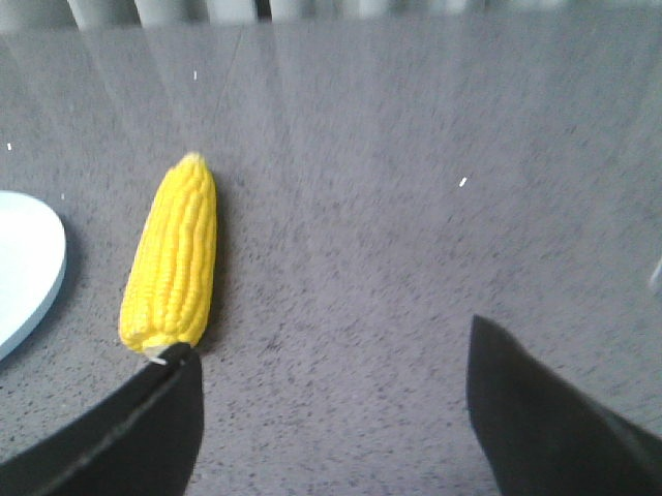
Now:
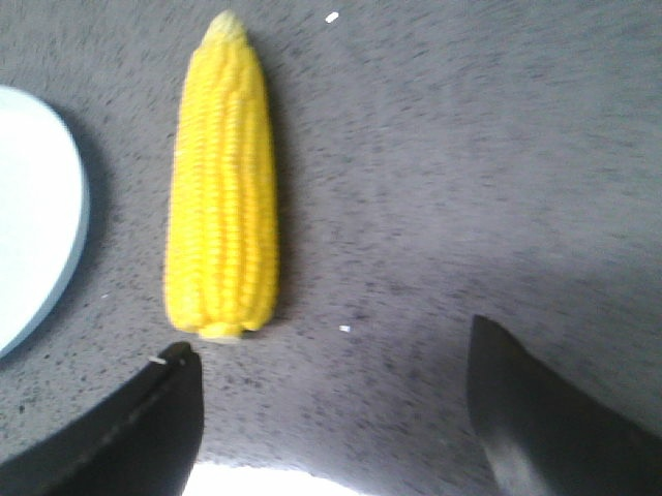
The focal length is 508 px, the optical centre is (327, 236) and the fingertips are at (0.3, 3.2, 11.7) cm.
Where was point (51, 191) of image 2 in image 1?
[35, 262]
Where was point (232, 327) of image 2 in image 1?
[170, 337]
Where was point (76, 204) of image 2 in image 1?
[56, 266]
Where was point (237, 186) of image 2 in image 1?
[188, 243]
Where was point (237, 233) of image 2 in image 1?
[183, 270]
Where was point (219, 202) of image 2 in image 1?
[173, 251]
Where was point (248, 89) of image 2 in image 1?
[205, 192]
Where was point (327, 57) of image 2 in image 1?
[264, 187]
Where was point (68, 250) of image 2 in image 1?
[43, 298]
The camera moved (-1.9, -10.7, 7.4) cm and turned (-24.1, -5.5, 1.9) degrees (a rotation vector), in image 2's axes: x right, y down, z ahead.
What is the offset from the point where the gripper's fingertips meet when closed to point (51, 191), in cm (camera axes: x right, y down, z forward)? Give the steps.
In image 1: (35, 262)
Lens distortion: small
With the camera's turn undone = (35, 262) rotated by (24.1, 5.5, -1.9) degrees = (78, 53)
Parallax in y = 53 − 191 = -138 px
Pixels from centre = 53 − 236 = -183 px
Depth = (focal length × move down − pixels from centre × move ahead) / parallax = (508 × (-10.7) − (-183) × 7.4) / (-138) = (-5435.6 − (-1354.2)) / (-138) = -4081.4 / (-138) = 29.6 cm
Right of the camera ≈ -15.9 cm
Down from the camera ≈ -2.6 cm
Offset = (right, down, depth) − fingertips = (-15.9, -2.6, 29.6) − (0.3, 3.2, 11.7) = (-16.2, -5.8, 17.9) cm
Between the fingers? no
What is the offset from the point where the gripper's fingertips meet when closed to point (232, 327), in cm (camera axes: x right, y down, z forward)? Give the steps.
In image 1: (170, 337)
Lens distortion: small
With the camera's turn undone = (170, 337) rotated by (24.1, 5.5, -1.9) degrees = (222, 124)
Parallax in y = 124 − 327 = -203 px
Pixels from centre = 124 − 236 = -112 px
Depth = (focal length × move down − pixels from centre × move ahead) / parallax = (508 × (-10.7) − (-112) × 7.4) / (-203) = (-5435.6 − (-828.8)) / (-203) = -4606.8 / (-203) = 22.7 cm
Right of the camera = (x − centre x) × depth / focal length = (232 − 327) × 22.7 / 508 = -4.2 cm
Down from the camera = (y − centre y) × depth / focal length = (327 − 236) × 22.7 / 508 = 4.1 cm
Offset = (right, down, depth) − fingertips = (-4.2, 4.1, 22.7) − (0.3, 3.2, 11.7) = (-4.5, 0.9, 11.0) cm
Between the fingers? no
